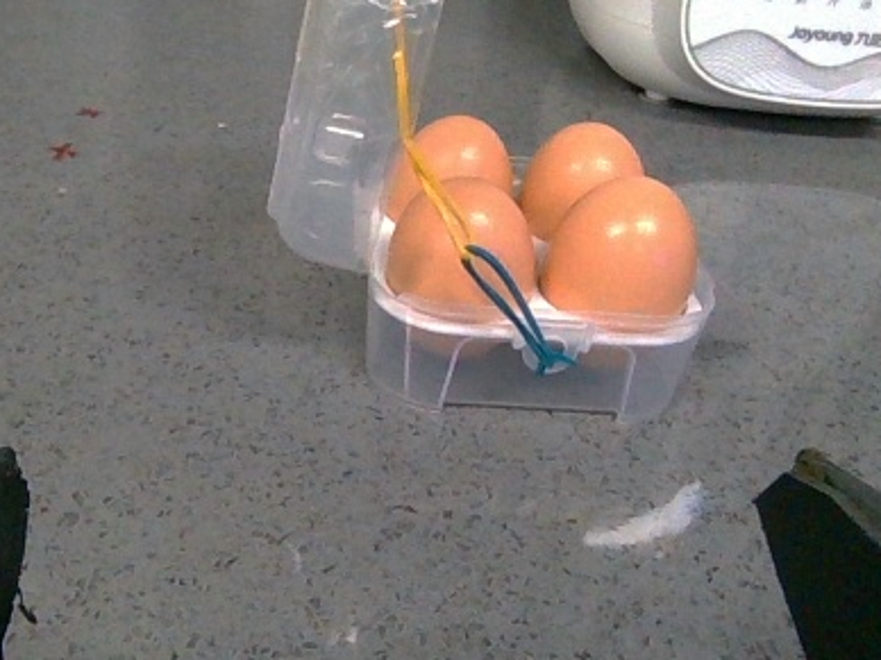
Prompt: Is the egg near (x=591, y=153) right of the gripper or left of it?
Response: I'm going with right.

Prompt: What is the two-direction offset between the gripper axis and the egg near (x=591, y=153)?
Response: You'd move 0.08 metres right and 0.04 metres down.

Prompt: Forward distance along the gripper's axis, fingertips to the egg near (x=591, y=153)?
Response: 0.19 metres in the pointing direction.

